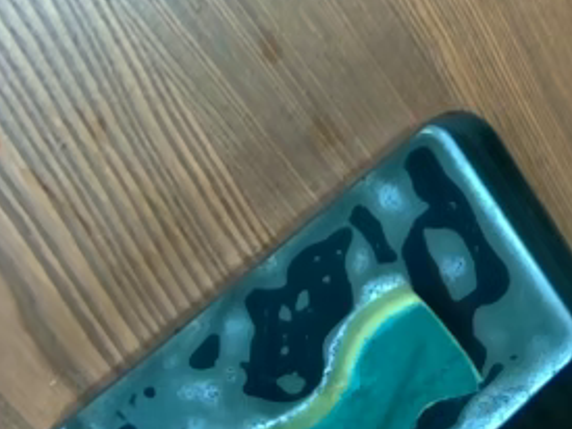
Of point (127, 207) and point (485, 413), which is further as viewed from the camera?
point (485, 413)

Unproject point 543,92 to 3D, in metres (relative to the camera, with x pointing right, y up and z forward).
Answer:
(0.144, 0.068, 0.364)

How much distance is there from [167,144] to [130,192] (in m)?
0.029

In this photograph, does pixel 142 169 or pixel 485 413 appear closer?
pixel 142 169

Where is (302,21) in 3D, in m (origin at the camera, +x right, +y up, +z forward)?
(0.009, 0.095, 0.335)

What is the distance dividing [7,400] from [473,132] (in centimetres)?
27.1

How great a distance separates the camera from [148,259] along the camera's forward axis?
13.30 inches

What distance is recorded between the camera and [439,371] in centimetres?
37.0

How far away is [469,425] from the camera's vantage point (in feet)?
1.249

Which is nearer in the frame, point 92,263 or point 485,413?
point 92,263

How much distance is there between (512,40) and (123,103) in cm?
20.6

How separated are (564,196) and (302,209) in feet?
0.506

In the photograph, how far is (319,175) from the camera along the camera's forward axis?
34.7cm

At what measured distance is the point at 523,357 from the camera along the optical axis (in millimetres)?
382

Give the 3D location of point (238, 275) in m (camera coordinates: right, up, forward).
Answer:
(-0.023, -0.031, 0.347)

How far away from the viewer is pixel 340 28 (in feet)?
1.110

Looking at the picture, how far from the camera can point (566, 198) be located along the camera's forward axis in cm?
37.7

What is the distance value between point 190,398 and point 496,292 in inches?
6.91

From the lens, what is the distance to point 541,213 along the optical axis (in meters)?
0.371

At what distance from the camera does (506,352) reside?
0.380 m

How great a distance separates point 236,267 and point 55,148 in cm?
10.2
